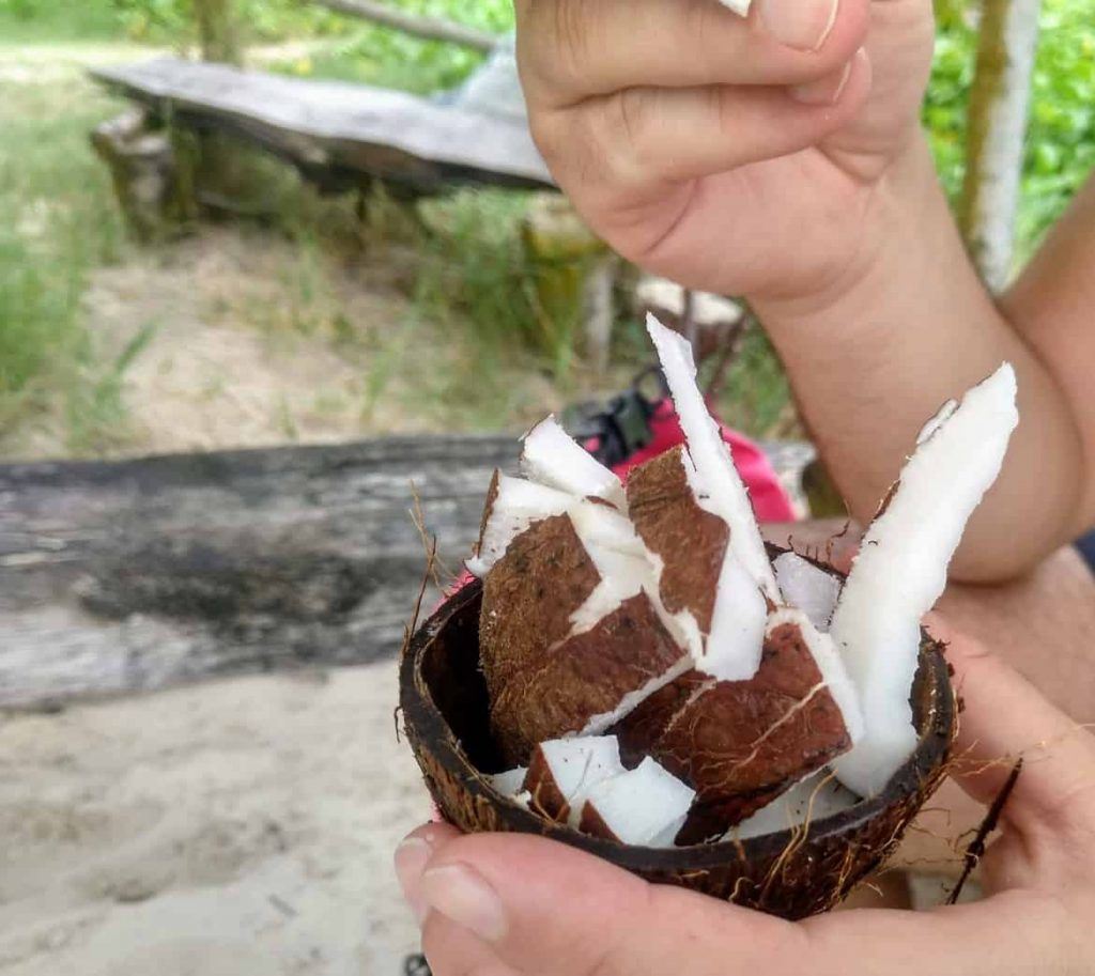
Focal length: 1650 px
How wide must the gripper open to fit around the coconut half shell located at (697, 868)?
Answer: 9.5 centimetres.
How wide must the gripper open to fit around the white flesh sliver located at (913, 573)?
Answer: 1.7 centimetres.
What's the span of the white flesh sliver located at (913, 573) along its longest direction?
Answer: 8.6 centimetres.
